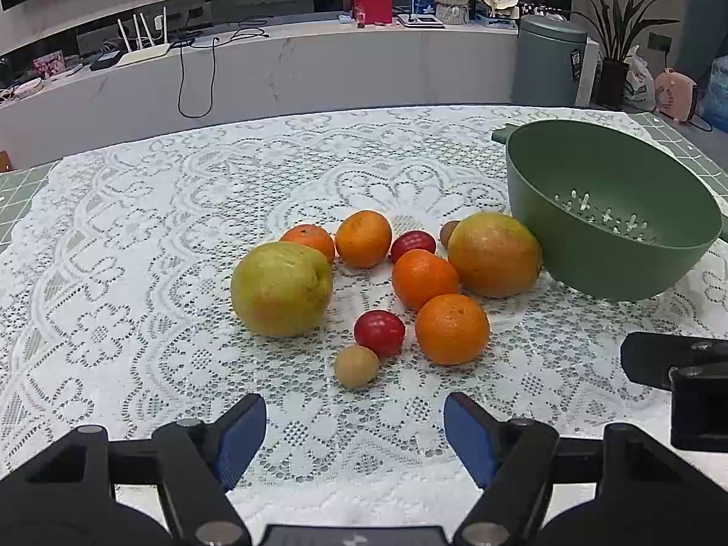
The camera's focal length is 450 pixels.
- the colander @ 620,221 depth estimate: 40.0 cm
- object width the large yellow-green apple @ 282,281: 6.6 cm
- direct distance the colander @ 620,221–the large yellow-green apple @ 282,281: 34.5 cm
